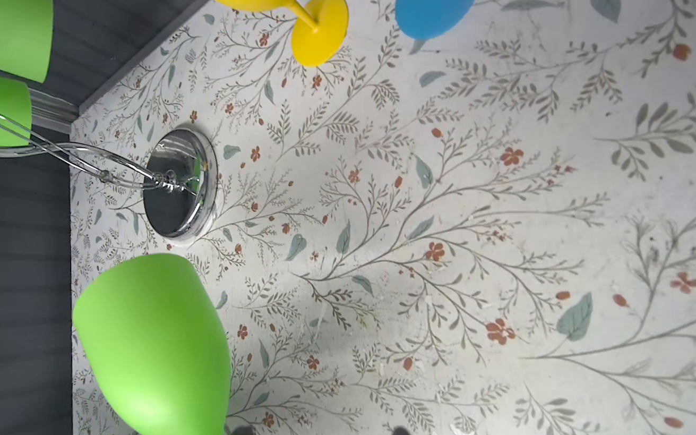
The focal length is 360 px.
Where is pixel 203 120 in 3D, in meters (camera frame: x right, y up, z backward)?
(-0.202, 0.125, -0.491)

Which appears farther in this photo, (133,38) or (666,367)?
(133,38)

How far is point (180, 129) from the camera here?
0.486 meters

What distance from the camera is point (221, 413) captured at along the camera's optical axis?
0.642 feet

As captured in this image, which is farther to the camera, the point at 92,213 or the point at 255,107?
the point at 92,213

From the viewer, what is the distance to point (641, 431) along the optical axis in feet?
0.762

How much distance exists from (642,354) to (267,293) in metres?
0.323

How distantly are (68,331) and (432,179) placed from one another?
2.477 ft

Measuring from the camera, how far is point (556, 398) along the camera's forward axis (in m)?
0.256

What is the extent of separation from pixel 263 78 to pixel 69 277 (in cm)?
58.9

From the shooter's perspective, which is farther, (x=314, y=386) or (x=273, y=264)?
(x=273, y=264)

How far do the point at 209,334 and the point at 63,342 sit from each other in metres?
0.667

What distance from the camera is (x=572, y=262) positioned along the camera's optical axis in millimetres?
262

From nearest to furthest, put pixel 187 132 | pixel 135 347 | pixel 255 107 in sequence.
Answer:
pixel 135 347 → pixel 255 107 → pixel 187 132

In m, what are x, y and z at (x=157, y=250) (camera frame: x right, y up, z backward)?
(-0.286, -0.047, -0.513)

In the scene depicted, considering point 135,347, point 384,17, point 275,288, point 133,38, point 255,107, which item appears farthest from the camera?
point 133,38

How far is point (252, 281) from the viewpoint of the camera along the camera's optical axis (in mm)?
411

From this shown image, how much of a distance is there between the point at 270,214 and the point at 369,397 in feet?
0.695

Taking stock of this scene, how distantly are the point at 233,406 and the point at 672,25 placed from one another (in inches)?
19.56

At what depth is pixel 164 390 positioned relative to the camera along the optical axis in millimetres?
180

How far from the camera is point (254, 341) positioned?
40.0cm

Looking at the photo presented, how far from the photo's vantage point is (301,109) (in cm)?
40.4

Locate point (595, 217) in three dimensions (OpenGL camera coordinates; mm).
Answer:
(169, -1, -260)
